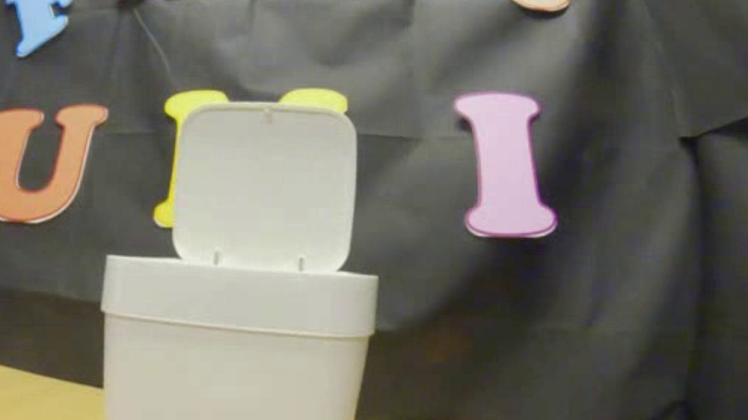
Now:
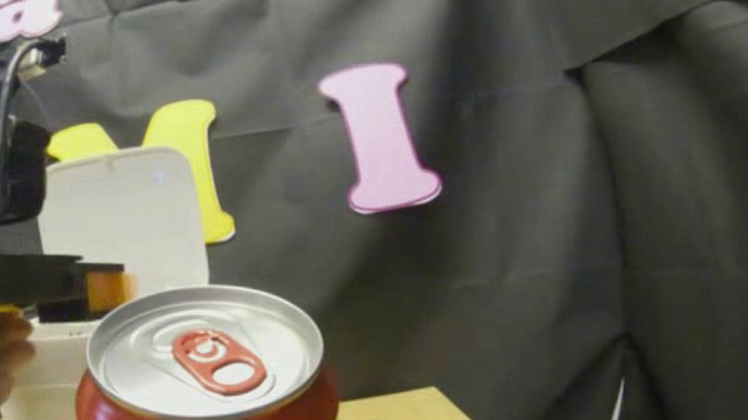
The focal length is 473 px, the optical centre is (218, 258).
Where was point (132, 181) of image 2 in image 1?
[290, 142]
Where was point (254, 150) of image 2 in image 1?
[379, 152]
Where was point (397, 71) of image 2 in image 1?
[530, 105]
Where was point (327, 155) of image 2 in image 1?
[450, 171]
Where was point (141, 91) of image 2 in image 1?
[274, 71]
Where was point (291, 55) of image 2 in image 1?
[429, 68]
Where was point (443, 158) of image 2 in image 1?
[558, 197]
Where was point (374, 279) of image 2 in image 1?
[471, 303]
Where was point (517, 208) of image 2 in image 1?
[615, 259]
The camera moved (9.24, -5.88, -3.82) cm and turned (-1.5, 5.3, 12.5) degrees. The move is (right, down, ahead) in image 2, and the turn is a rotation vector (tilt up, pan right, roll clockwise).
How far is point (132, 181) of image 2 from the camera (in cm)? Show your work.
Same point in image 1: (290, 142)
Lens distortion: too large to triangulate
Estimated depth ≈ 50.9 cm
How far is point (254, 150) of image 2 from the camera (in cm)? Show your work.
Same point in image 1: (379, 152)
Lens distortion: too large to triangulate
Estimated depth ≈ 81.8 cm
